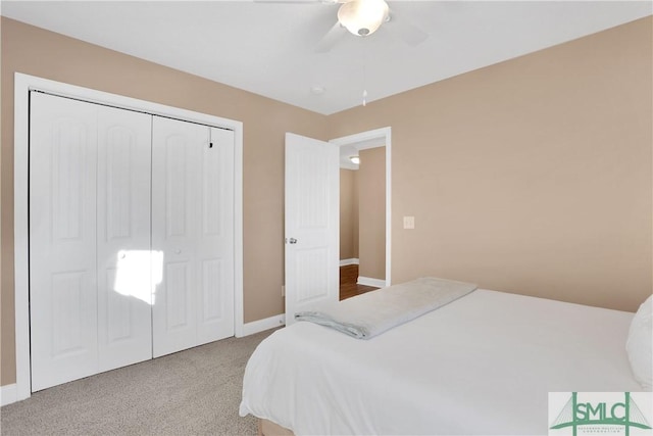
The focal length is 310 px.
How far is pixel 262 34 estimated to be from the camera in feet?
7.23

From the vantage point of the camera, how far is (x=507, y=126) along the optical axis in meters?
2.60

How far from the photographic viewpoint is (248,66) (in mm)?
2705

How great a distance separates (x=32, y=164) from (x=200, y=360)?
190 cm

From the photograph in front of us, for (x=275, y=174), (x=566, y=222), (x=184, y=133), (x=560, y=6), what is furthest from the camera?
(x=275, y=174)

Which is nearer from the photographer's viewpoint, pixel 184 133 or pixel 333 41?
pixel 333 41

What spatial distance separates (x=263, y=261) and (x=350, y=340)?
2188 mm

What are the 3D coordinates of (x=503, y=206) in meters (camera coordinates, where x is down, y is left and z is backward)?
(-0.09, -1.49, -2.63)

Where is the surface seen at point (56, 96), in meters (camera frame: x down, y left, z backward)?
(-0.87, 1.93, -2.23)

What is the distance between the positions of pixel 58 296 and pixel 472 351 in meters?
2.70

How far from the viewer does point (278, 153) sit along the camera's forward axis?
11.5 ft

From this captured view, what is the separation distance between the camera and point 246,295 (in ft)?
10.7

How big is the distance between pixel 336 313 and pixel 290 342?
29 centimetres

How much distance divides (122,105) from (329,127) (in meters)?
2.31

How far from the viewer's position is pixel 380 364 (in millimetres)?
1154

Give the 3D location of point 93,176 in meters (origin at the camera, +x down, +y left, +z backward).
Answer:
(-0.32, 1.78, -2.38)

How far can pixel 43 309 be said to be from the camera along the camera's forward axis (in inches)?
85.6

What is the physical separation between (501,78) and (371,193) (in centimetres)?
307

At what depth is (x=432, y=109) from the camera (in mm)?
3057

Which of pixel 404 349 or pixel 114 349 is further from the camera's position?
pixel 114 349

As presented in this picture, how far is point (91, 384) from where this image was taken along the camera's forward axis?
7.36 ft

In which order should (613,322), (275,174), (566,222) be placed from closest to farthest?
1. (613,322)
2. (566,222)
3. (275,174)
